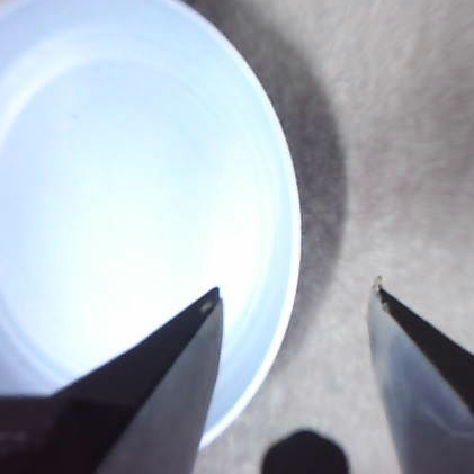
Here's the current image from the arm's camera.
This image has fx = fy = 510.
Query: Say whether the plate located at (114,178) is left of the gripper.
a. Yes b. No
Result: a
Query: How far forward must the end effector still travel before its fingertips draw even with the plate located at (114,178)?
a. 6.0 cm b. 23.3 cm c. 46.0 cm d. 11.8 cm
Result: d
